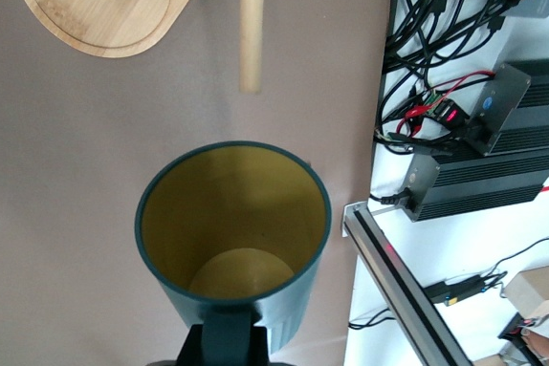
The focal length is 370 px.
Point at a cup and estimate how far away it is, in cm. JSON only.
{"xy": [233, 239], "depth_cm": 21.4}
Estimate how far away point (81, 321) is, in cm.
65.9
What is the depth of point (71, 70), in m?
0.368
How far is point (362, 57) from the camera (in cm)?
43.9
